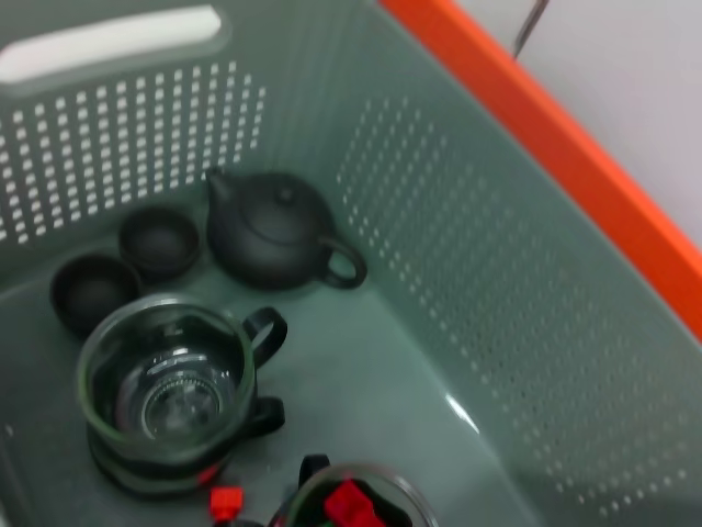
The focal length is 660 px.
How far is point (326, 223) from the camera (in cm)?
41.6
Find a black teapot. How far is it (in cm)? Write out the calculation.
Position in the image: (271, 236)
Opposite edges: (207, 228), (333, 228)
Size in pixels = 333 − 207 = 126 px
Physical size ≈ 7.7 cm
Depth = focal length × physical size ÷ size in pixels = 660 × 7.7 ÷ 126 = 40.3 cm
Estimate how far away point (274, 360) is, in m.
0.401
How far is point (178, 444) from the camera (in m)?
0.290
